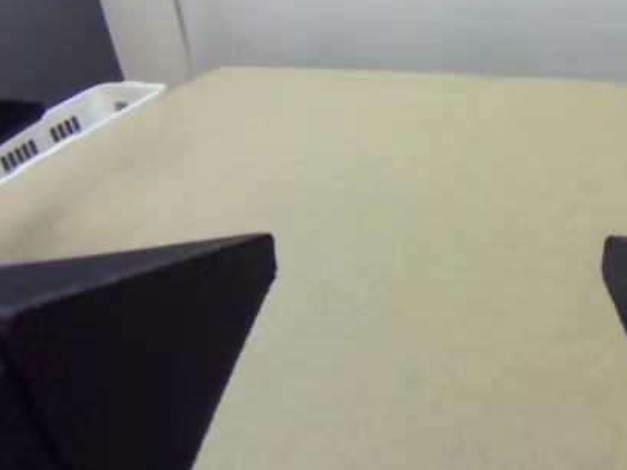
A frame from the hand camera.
Operator: Between the surface at x=259, y=364 and the surface at x=14, y=179, what's closest to the camera?
Robot: The surface at x=259, y=364 sits closer.
Operator: So how far away from us is the surface at x=447, y=187 in this picture (inches)? A rough figure will do.
Robot: The surface at x=447, y=187 sits about 17 inches away.
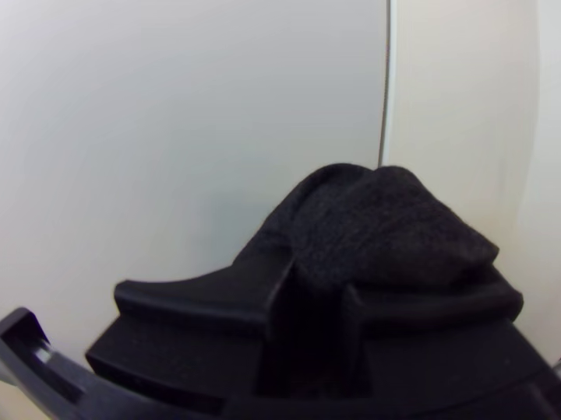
Operator: Between the surface at x=505, y=253 and the surface at x=211, y=187, what's closest to the camera?
Robot: The surface at x=211, y=187 sits closer.
Operator: So how far away from us is the surface at x=457, y=185 in this picture (inches)? A rough figure will do.
Robot: The surface at x=457, y=185 sits about 25 inches away.
